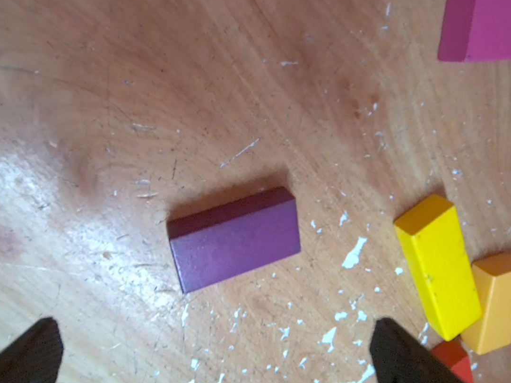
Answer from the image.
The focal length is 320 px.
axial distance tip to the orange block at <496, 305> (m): 0.077
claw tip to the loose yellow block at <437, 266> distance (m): 0.151
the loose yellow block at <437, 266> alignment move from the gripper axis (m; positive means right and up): (0.125, -0.045)
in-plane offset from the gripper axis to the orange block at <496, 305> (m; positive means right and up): (0.180, -0.084)
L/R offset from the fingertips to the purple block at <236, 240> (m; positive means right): 0.010
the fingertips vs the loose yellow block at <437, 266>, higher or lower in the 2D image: lower
